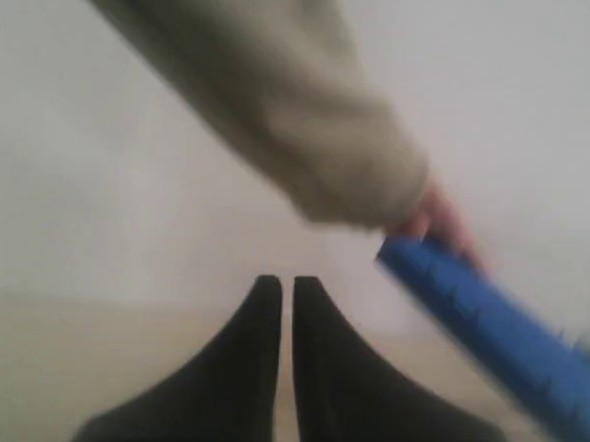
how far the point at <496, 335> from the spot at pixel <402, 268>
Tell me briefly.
Approximately 71mm.
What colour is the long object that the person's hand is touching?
The long object is blue.
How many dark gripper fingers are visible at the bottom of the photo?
Two gripper fingers.
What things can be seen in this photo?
A sleeved arm with its hand on a long object, two dark gripper fingers, and a pale wall behind a tan surface.
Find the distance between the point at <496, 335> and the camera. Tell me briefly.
Somewhere near 300mm.
